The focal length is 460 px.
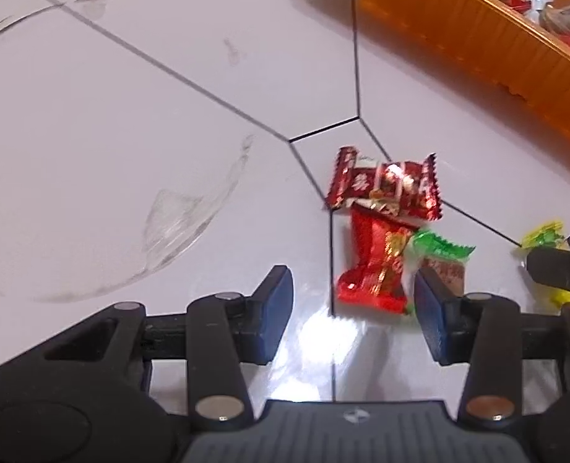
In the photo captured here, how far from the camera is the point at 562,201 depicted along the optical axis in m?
0.242

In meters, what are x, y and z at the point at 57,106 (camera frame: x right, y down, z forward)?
(-0.133, -0.066, 0.235)

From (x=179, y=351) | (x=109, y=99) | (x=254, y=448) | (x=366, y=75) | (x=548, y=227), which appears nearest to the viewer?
(x=254, y=448)

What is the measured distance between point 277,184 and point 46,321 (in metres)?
0.131

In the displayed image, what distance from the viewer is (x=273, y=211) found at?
222mm

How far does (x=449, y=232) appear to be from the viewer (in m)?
0.226

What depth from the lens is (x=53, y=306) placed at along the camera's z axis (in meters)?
0.189

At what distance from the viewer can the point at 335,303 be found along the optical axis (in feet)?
0.671

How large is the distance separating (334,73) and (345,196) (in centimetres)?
9.1

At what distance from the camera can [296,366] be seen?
0.191 metres

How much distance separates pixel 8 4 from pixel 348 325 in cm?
32.1

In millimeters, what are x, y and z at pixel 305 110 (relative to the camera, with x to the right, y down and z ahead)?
(11, -67, 252)

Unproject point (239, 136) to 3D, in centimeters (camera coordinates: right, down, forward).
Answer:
(-2.5, -4.9, 23.9)

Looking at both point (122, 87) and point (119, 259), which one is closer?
point (119, 259)

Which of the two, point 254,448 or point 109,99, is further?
point 109,99

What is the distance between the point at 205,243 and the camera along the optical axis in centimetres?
21.1

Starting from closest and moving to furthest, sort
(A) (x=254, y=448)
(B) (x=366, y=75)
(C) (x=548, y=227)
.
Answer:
(A) (x=254, y=448)
(C) (x=548, y=227)
(B) (x=366, y=75)

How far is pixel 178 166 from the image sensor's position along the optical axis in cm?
22.7

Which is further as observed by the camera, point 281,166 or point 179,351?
point 281,166

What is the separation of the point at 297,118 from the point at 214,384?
19.7 cm

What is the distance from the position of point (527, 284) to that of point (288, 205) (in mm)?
130

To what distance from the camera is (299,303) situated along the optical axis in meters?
0.203

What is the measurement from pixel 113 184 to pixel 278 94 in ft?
0.344
